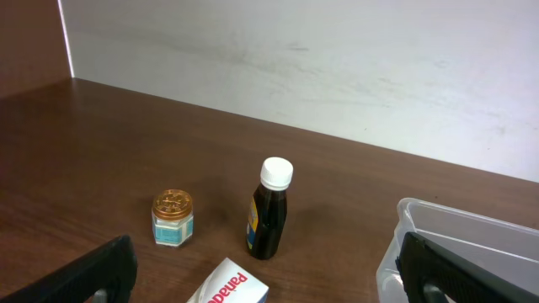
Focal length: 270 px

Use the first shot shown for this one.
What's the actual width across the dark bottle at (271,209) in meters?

0.04 m

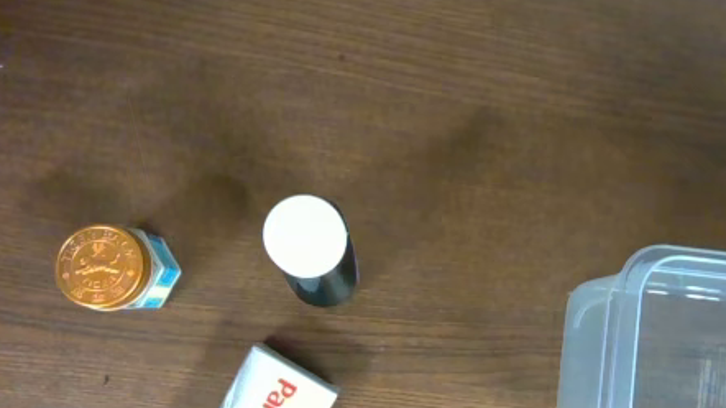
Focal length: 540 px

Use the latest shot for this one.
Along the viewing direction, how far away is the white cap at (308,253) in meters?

0.20 m

